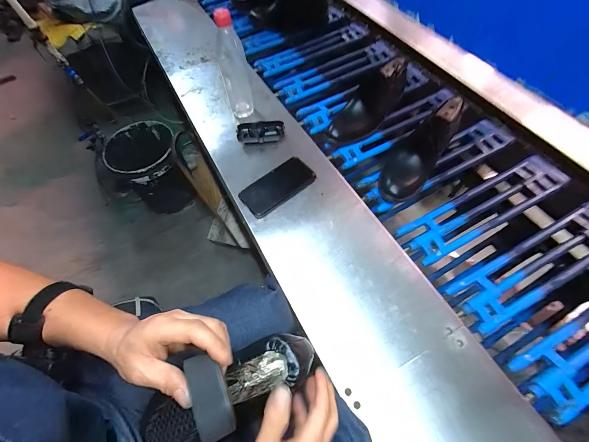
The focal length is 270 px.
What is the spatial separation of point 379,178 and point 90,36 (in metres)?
1.69

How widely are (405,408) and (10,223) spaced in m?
2.18

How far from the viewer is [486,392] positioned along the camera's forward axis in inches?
16.48

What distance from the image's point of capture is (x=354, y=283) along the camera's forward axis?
1.600 ft

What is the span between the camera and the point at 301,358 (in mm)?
323

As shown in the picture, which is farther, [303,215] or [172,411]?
[303,215]

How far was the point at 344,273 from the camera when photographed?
0.50 meters

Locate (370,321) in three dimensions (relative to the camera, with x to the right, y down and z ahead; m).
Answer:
(0.126, 0.167, 0.454)

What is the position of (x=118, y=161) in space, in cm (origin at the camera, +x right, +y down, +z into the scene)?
(-86.1, -28.7, 130.8)

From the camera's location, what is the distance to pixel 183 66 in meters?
0.84

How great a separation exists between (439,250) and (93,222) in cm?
167.2

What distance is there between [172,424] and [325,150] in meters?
0.62

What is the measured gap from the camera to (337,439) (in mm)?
351

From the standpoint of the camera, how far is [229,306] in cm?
42.1

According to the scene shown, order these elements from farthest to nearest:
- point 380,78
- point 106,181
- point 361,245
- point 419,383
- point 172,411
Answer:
1. point 106,181
2. point 380,78
3. point 361,245
4. point 419,383
5. point 172,411

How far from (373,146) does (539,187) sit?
0.37 metres

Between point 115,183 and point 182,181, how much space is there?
17.33 inches

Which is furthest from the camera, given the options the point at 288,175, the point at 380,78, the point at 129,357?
the point at 380,78

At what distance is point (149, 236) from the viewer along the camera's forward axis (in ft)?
4.58

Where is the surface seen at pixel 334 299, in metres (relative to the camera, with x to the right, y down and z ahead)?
(0.069, 0.136, 0.475)

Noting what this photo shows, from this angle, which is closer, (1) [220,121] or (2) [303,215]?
(2) [303,215]

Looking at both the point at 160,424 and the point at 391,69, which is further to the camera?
the point at 391,69

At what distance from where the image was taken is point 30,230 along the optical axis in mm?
1529
